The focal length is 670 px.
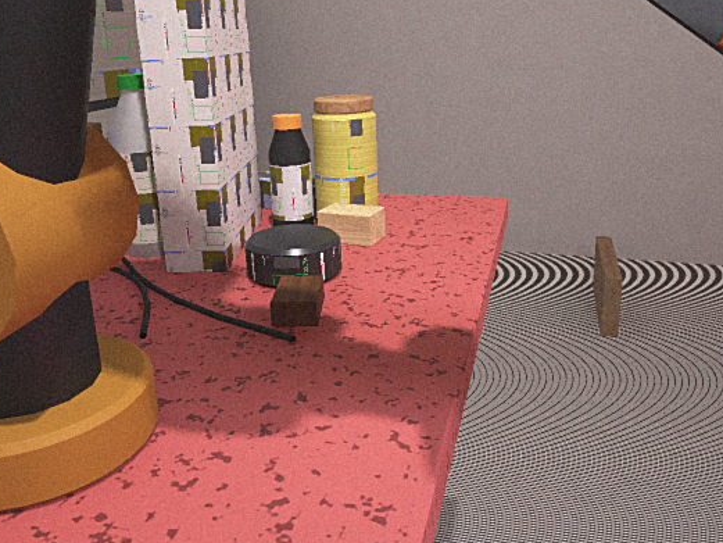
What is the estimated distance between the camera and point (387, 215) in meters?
0.78

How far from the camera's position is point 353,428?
14.55 inches

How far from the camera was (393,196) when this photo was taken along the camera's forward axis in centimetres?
86.5

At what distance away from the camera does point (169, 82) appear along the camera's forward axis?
0.55 meters

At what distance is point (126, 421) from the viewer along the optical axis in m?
0.34

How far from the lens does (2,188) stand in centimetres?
27.2

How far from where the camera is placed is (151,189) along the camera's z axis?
2.092 ft

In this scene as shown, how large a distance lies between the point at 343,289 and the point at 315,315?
0.08m

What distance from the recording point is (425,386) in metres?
0.41

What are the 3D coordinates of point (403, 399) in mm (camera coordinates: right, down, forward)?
(24, 74, 397)

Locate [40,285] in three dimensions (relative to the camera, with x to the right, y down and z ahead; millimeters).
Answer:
(-141, 6, 291)

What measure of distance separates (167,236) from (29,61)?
34.0 centimetres

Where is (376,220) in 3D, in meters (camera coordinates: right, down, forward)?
(0.015, -0.052, 0.674)

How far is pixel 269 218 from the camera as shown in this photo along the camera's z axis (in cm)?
78.2
